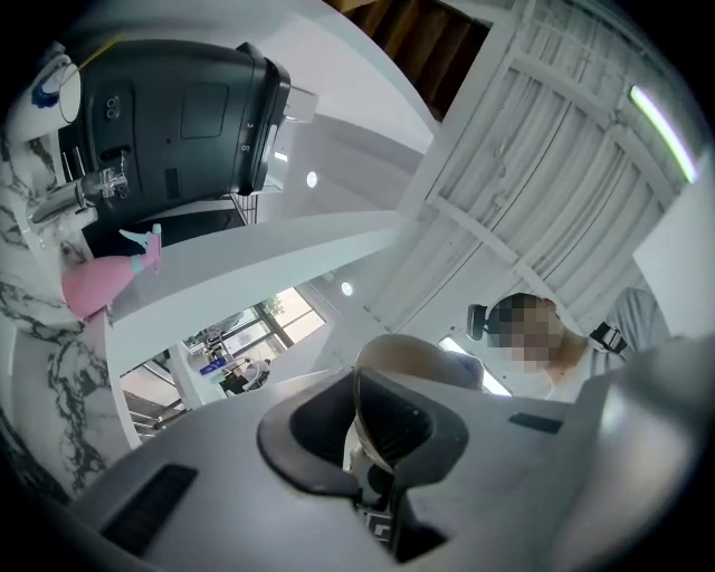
Q1. Which is nearest the camera out of point (x=284, y=197) and point (x=378, y=301)?
A1. Pretty sure it's point (x=378, y=301).

Q2. Depth reading at point (x=329, y=260)? Measure in cm.
A2. The camera is 82 cm from point (x=329, y=260).

Q3. From where the camera stands, is point (x=342, y=158) or point (x=210, y=206) closer?
A3. Point (x=210, y=206), by the look of it.

Q4. For this image, determine the depth of point (x=401, y=177). Measure in cm.
A4. It's 255 cm away.

Q5. need distance point (x=329, y=260) to point (x=210, y=206)
Measure in cm.
A5. Best guess: 71 cm.

